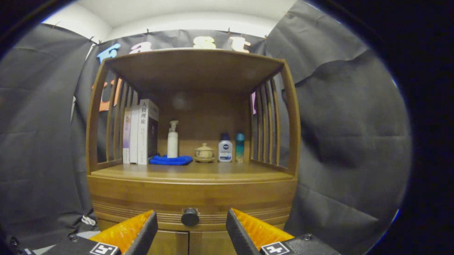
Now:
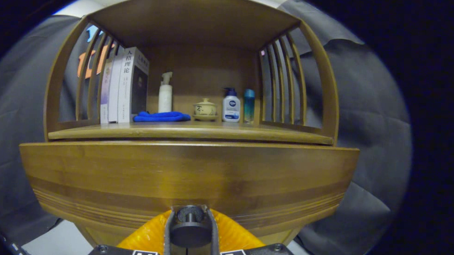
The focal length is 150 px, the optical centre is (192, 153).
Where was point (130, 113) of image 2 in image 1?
[146, 157]
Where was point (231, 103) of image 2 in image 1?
[225, 146]
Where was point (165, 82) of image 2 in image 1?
[173, 129]
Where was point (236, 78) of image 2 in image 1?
[230, 120]
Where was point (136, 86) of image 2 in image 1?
[150, 135]
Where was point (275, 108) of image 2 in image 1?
[259, 149]
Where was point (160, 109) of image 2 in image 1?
[168, 153]
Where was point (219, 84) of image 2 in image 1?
[216, 126]
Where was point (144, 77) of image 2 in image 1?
[155, 124]
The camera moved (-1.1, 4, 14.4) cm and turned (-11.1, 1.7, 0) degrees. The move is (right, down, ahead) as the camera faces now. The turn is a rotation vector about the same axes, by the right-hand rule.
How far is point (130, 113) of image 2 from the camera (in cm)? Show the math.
Same point in image 1: (146, 157)
Lens distortion: too large to triangulate
Depth by eye: about 35.7 cm
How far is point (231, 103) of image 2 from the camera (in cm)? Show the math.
Same point in image 1: (225, 146)
Lens distortion: too large to triangulate
Depth by eye: about 46.5 cm
